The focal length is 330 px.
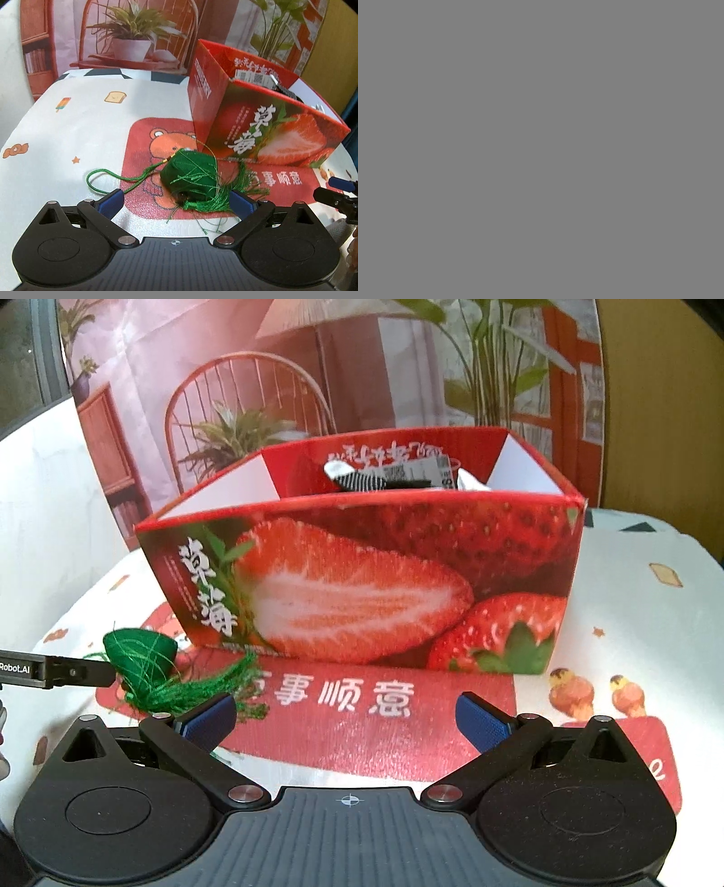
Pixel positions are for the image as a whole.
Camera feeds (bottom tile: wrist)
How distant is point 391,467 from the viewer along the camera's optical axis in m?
0.357

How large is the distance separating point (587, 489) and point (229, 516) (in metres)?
0.611

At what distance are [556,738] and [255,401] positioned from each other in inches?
27.02

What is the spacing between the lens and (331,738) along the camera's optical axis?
0.206m

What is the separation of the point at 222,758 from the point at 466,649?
17.8 cm

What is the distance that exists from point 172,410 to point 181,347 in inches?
5.87

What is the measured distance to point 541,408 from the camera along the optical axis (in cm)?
42.1

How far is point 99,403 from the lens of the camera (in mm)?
576

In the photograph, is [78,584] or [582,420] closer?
[582,420]

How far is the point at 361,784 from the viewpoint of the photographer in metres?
0.177

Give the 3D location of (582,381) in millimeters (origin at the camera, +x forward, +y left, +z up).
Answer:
(357, -396, 391)

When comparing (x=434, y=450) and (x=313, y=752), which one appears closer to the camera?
(x=313, y=752)

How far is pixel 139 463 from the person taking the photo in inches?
27.02

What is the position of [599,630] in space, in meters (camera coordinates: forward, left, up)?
(0.225, -0.211, -0.012)

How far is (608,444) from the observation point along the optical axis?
0.404 metres

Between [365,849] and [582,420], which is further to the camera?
[582,420]

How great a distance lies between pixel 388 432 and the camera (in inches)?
13.08
